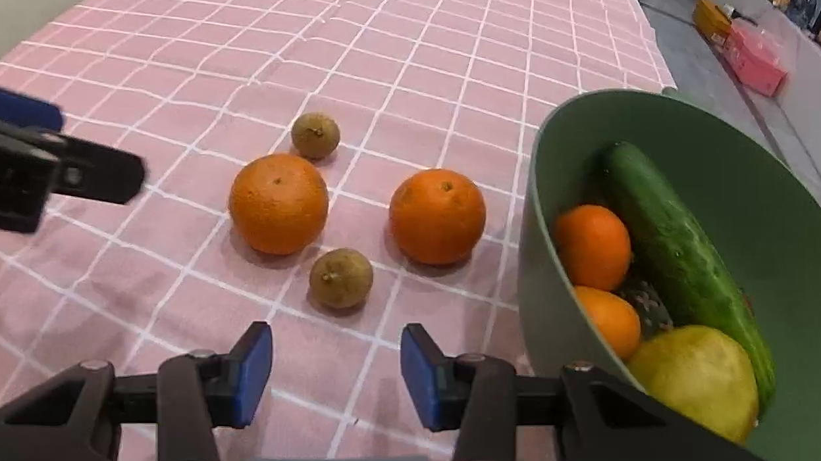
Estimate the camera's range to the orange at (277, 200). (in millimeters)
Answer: Around 222 millimeters
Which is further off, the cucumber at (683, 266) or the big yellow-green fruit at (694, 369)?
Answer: The cucumber
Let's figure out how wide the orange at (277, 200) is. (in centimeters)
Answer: Around 4.7 centimeters
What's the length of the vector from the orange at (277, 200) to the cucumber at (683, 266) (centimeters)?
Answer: Around 19.6 centimeters
